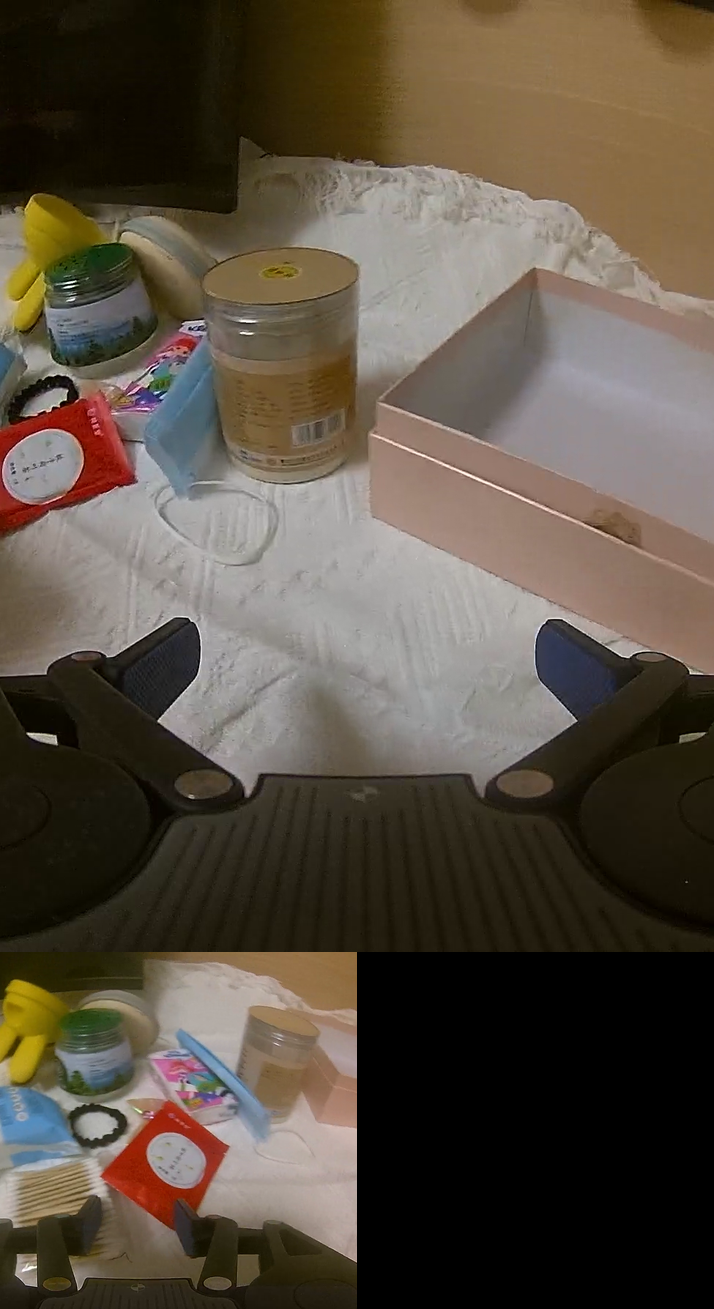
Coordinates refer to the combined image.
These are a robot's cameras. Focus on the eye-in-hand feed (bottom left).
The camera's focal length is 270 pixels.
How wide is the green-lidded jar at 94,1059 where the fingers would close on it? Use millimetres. Approx. 72 millimeters
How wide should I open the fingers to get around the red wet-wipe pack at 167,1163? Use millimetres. Approx. 66 millimeters
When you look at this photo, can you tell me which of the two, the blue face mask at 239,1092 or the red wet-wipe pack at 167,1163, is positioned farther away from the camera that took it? The blue face mask
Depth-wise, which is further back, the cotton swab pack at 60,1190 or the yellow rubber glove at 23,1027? The yellow rubber glove
